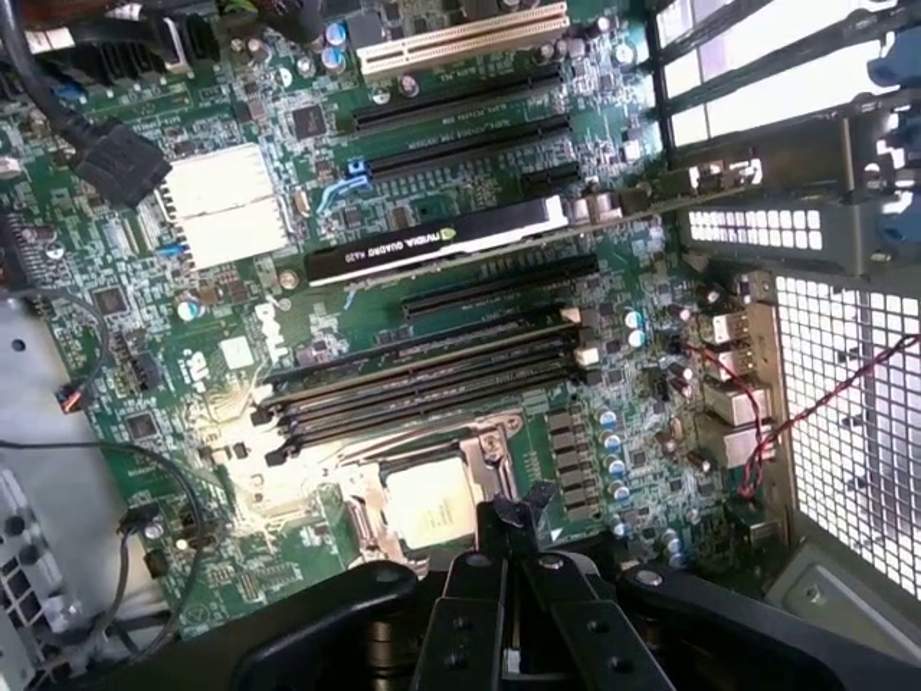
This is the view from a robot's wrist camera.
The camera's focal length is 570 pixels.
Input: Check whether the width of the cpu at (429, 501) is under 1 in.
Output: no
